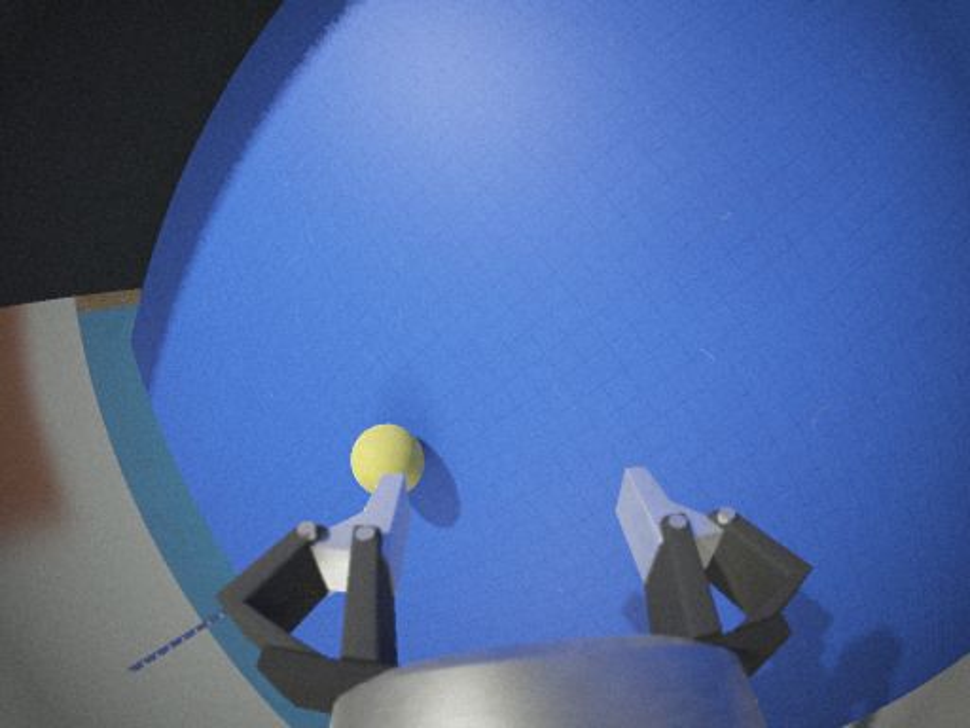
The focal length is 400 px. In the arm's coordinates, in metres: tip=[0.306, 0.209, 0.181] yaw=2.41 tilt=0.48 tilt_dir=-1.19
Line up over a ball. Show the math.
Ball: pixel (387, 455)
Going straight down, the gripper lands at: (580, 409)
Gap right in the image ~ -0.093 m
Gap up in the image ~ -0.028 m
Image right, in the arm's axes = (cos(yaw), sin(yaw)) = (cos(2.41), sin(2.41)) = (-0.744, 0.668)
Image up, in the arm's axes = (-sin(yaw), cos(yaw)) = (-0.668, -0.744)
Move = gap right * image right + gap up * image up = -0.093 * (-0.744, 0.668) + (-0.028) * (-0.668, -0.744) = (0.088, -0.041) m
Goal = tip + move = (0.306, 0.209) + (0.088, -0.041) = (0.394, 0.168) m
Length of the move = sqrt(0.088**2 + (-0.041)**2) = 0.097 m
Lined up to begin with (within 0.02 m)? 0.097 >= 0.02, so no
